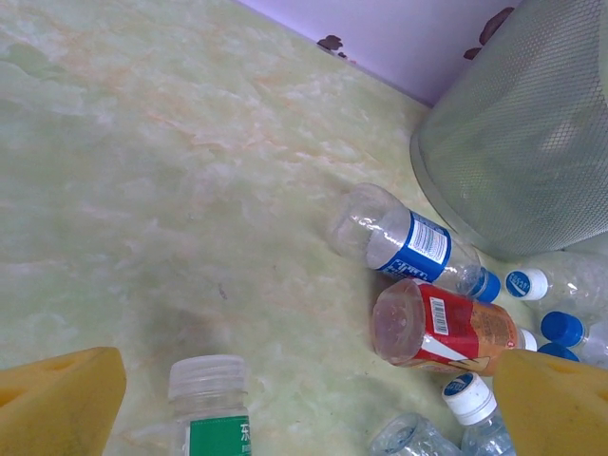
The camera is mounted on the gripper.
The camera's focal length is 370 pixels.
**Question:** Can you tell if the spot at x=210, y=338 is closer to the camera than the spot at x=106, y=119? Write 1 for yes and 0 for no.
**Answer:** 1

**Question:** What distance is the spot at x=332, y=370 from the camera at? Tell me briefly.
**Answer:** Looks like 263 millimeters.

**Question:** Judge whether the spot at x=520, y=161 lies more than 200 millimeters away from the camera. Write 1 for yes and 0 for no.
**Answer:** 1

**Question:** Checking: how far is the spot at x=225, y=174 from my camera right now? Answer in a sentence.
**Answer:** It's 306 millimeters away.

